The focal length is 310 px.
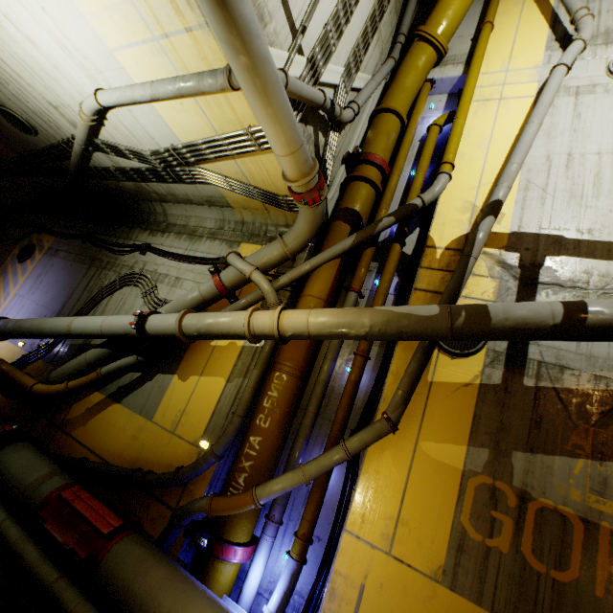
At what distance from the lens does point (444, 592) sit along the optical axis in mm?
3850

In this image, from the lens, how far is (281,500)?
4957 millimetres

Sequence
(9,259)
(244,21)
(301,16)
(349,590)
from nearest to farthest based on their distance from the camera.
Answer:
(244,21) → (349,590) → (301,16) → (9,259)

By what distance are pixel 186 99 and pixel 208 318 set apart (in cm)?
365

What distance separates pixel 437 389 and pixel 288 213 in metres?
4.74

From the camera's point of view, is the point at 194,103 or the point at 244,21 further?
the point at 194,103

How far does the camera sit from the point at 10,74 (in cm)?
609

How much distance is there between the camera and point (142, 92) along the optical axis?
4.89 m

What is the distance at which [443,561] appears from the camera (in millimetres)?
3971

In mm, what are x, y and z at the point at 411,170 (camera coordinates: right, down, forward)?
(2537, -3302, 7414)

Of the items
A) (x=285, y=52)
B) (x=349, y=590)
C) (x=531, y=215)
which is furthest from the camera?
(x=531, y=215)

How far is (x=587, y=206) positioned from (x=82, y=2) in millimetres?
8264

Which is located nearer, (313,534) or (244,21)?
(244,21)

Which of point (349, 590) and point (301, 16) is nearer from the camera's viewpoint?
point (349, 590)

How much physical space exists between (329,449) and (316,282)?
3036 mm

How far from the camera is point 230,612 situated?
12.3 ft

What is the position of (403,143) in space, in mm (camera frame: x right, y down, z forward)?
(2316, -3890, 7301)

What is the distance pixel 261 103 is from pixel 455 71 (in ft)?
21.6

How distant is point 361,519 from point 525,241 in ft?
17.2

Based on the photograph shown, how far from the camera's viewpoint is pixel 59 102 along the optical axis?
6.33 meters

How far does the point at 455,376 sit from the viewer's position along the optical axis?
4820mm

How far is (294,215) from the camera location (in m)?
6.99

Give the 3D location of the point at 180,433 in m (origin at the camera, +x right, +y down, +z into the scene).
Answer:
(-2.47, 2.49, 6.02)
